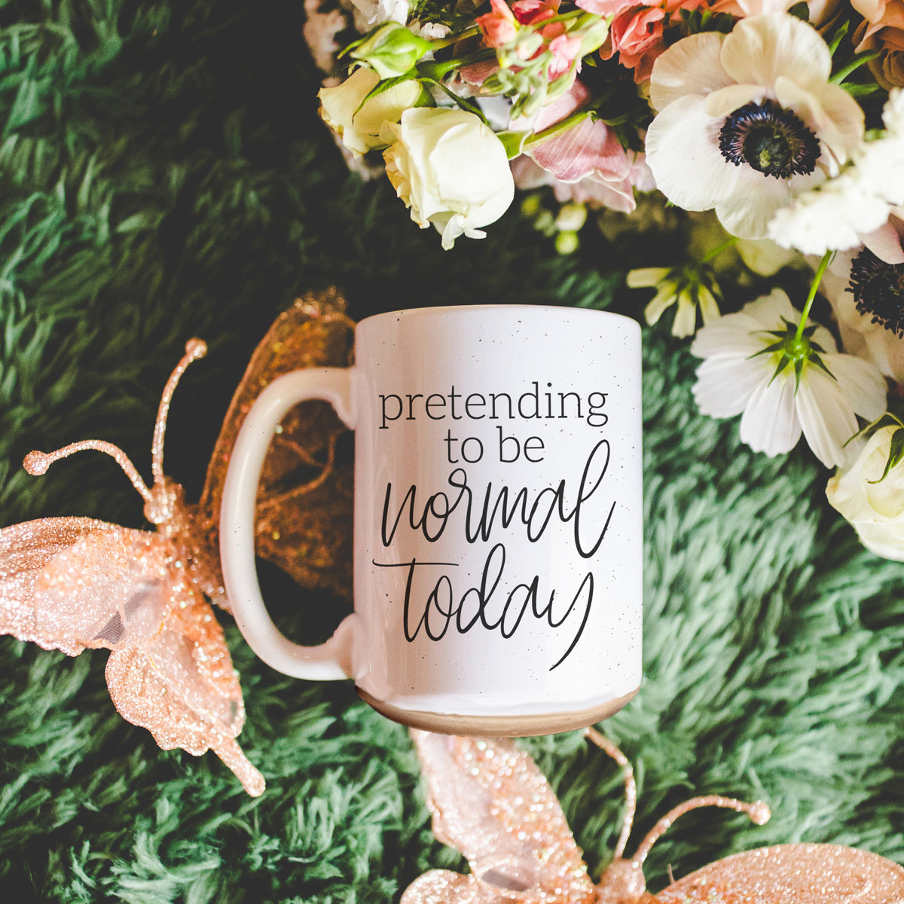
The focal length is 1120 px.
### gripper aperture needed for the butterfly wing at (x=293, y=457) (mm)? A rough figure will do. Number only.
45

### How long does the mug bottom measure from end to end (mm)? A rough figure will do. Number only.
73

### Which sits further from the lens, the mug bottom or the butterfly wing at (x=293, y=457)?
butterfly wing

### Looking at this picture, how long is the mug handle (mm)? A rough figure will do. Number only.
88

### 30 millimeters: is the daisy-like white flower at (x=747, y=121) wider than that? Answer yes or no.
Yes

### Give me a length estimate for the mug rim. Give it in mm. A rough figure will do. Number only.
77

